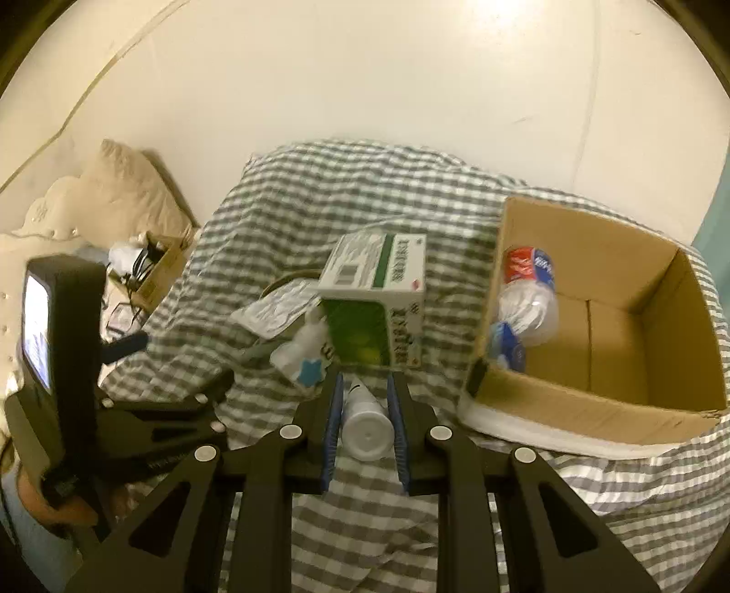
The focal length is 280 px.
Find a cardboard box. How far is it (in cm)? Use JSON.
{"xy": [373, 277], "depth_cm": 19.7}
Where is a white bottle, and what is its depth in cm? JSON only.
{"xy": [368, 433], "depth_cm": 8.8}
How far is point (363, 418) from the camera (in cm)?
8.9
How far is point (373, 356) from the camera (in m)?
0.24
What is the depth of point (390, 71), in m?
0.29
